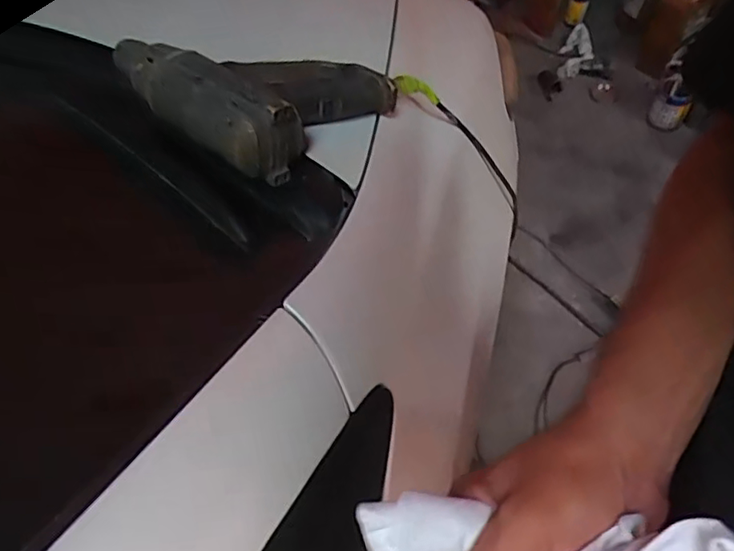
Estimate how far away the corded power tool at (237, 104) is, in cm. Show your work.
Opposite edges: (115, 65), (396, 95)
Real size across the line of sight ≈ 27.7 cm
Apparent size = √((396 - 115)² + (95 - 65)²) = 283 px
Focal length ≈ 570 px
Distance = focal length × real size / apparent size = 570 × 27.7 / 283 = 55.8 cm
